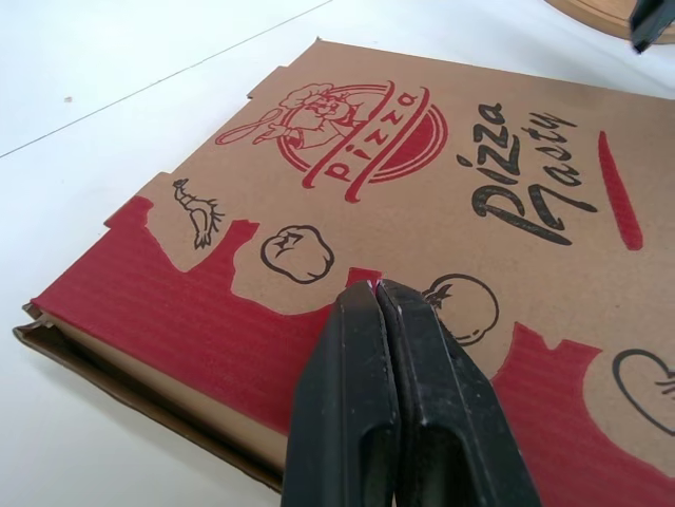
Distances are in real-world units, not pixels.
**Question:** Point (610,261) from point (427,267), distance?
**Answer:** It comes to 5.0 centimeters.

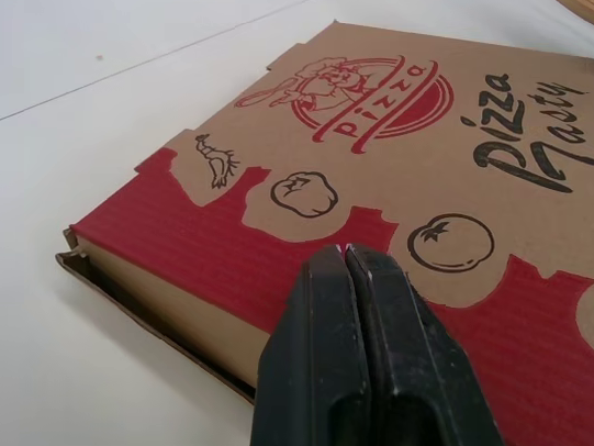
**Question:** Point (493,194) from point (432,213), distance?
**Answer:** It comes to 1.9 centimeters.

